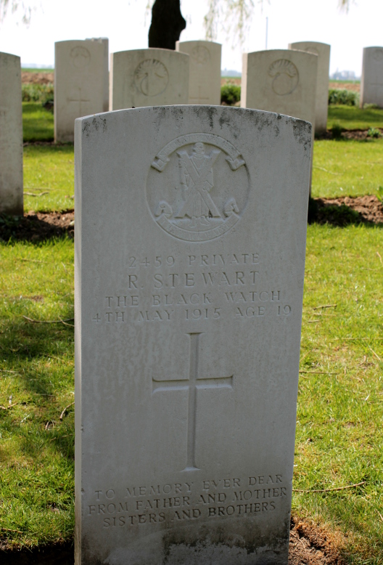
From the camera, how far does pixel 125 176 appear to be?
7.31ft

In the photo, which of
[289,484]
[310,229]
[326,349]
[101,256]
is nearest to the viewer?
[101,256]

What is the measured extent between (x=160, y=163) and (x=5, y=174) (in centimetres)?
527

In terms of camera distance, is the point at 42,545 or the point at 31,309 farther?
the point at 31,309

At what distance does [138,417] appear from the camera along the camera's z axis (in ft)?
8.06

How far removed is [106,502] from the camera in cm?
249

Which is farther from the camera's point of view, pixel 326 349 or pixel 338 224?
pixel 338 224

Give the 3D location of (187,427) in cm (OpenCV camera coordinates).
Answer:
(-2, 59, 254)

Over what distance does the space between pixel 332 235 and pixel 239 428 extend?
16.5 ft

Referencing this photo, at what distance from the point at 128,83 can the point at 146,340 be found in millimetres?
6106

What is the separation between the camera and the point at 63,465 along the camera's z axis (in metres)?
3.18

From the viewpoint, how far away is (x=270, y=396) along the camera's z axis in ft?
8.49

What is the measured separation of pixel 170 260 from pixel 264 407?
748 millimetres

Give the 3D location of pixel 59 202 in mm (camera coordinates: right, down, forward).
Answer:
(-1682, -1015, 7992)

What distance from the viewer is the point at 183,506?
2.58 metres

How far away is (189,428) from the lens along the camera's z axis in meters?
2.55

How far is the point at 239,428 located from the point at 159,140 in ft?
3.94

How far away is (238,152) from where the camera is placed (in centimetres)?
233

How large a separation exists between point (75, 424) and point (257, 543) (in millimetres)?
952

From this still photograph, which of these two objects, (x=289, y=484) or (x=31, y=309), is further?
(x=31, y=309)

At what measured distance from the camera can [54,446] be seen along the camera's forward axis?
11.0 ft

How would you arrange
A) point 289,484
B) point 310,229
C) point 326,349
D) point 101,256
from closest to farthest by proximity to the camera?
point 101,256 < point 289,484 < point 326,349 < point 310,229

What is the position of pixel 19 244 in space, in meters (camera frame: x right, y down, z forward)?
(-1.80, -0.40, 6.55)
